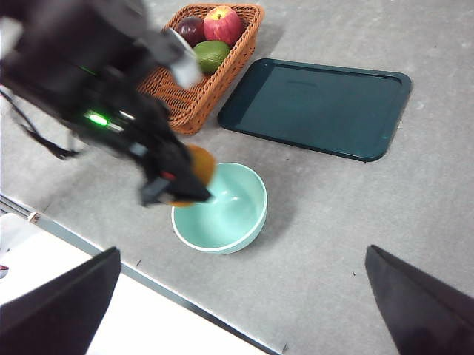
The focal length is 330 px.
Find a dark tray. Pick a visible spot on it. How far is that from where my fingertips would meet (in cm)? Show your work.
Where the fingertips would meet: at (245, 256), depth: about 12.3 cm
Dark tray: at (318, 107), depth: about 50.8 cm
Ahead = object depth - fingertip depth = 50.8 - 12.3 = 38.5 cm
Right of the fingertips: about 11.4 cm
Down from the fingertips: about -13.5 cm
Straight-line distance = sqrt(ahead^2 + right^2 + down^2) = sqrt(38.5^2 + 11.4^2 + (-13.5)^2) = 42.4 cm
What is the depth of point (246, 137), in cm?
51.9
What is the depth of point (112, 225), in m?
0.495
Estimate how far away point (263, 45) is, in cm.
63.6
